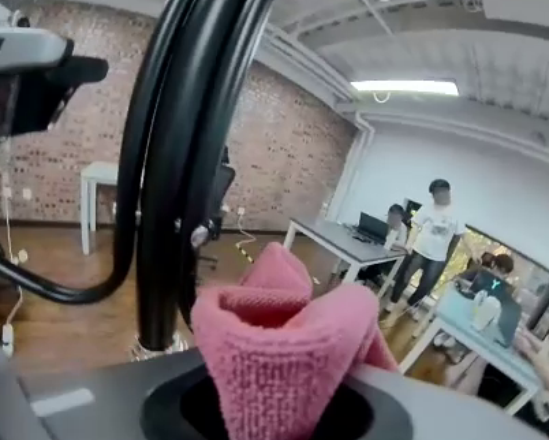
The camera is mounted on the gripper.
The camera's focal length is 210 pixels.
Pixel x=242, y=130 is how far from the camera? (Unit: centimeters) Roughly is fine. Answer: 252 centimeters
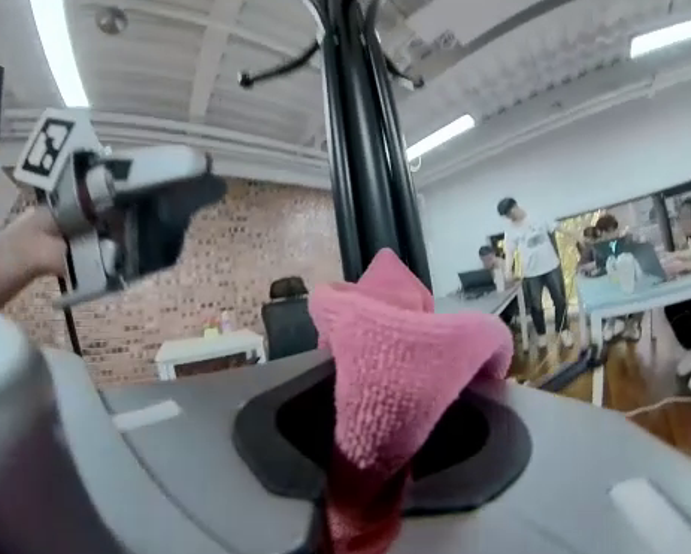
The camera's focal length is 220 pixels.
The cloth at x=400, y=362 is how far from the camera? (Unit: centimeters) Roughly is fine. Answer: 7 centimeters
